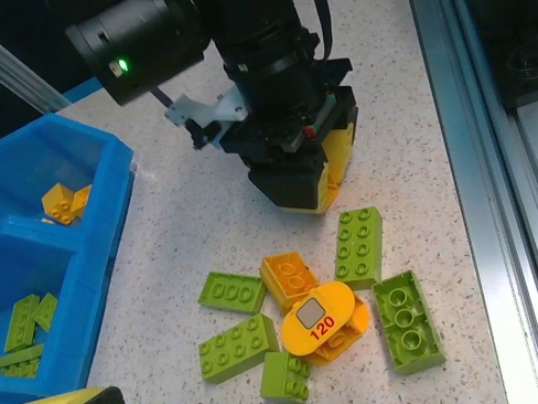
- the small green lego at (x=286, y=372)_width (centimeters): 3.3
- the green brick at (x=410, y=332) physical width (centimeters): 3.2
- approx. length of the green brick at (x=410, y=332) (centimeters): 6.6
